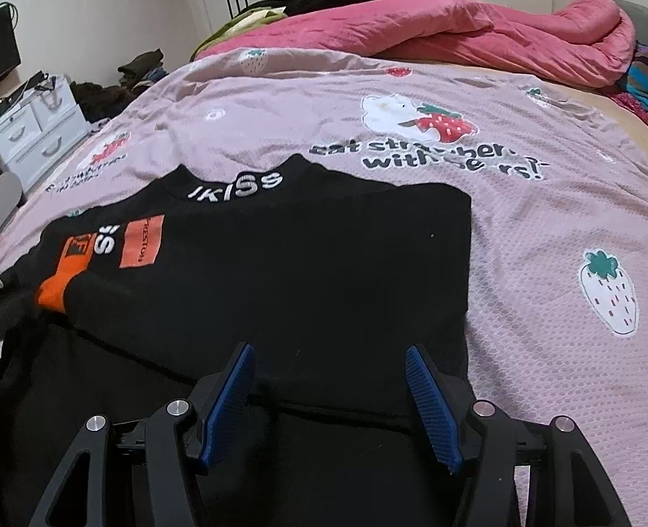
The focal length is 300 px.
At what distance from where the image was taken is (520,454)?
56mm

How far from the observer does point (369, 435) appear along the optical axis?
11.6 centimetres

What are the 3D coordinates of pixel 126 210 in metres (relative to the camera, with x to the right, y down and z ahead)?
(-0.205, -0.057, 0.256)

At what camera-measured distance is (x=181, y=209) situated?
24.2 centimetres

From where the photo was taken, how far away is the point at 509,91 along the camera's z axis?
1.287 feet

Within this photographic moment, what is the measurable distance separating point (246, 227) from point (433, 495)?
19.7 centimetres

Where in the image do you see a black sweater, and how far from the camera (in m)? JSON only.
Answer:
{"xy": [294, 266], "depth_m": 0.175}

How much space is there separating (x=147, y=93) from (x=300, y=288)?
2.304 ft

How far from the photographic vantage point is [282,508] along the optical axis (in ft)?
0.31

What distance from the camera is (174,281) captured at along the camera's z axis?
18.1cm

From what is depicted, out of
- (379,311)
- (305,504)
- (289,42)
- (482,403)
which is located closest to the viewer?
(482,403)

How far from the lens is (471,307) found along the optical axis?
0.15m

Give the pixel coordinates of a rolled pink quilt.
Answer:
(478, 28)

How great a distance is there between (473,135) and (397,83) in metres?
0.22

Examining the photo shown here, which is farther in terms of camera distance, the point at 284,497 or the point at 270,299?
the point at 270,299

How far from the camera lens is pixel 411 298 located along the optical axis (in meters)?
0.15

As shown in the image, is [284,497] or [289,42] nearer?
[284,497]

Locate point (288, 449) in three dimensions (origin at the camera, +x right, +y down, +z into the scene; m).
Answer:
(-0.017, 0.084, 0.116)

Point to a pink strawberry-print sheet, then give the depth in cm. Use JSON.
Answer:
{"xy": [552, 266], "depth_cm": 16.5}

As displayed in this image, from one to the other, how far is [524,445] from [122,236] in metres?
0.29
